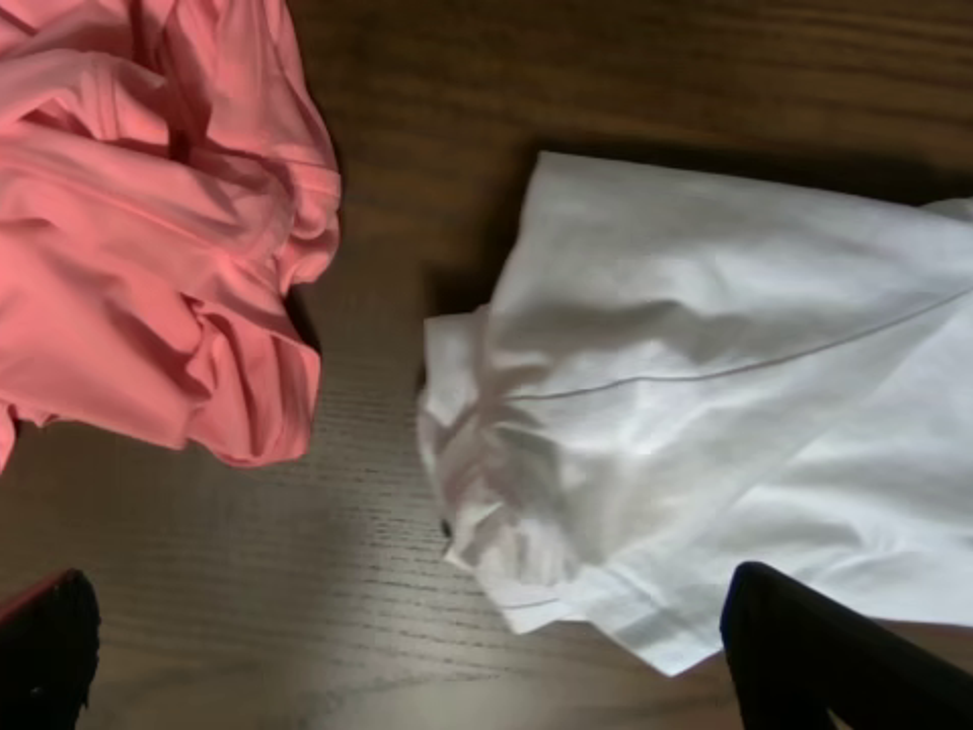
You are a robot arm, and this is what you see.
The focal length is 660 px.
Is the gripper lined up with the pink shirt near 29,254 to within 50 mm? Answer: No
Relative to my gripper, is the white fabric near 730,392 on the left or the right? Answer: Right
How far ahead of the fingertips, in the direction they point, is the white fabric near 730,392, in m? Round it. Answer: 0.13 m
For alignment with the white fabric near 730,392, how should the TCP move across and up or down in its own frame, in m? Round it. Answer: 0.12 m to the right; 0.04 m down
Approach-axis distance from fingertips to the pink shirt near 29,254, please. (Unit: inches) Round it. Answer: 5 in
